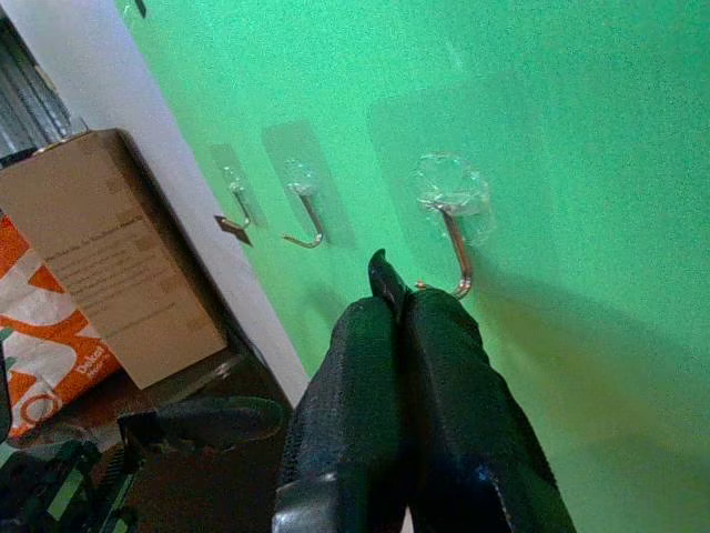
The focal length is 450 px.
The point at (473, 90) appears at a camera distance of 9 cm.
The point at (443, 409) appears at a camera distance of 6 cm.
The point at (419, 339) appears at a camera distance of 8 cm.
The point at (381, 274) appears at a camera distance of 10 cm.
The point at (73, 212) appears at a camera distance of 62 cm.
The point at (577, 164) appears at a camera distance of 8 cm.
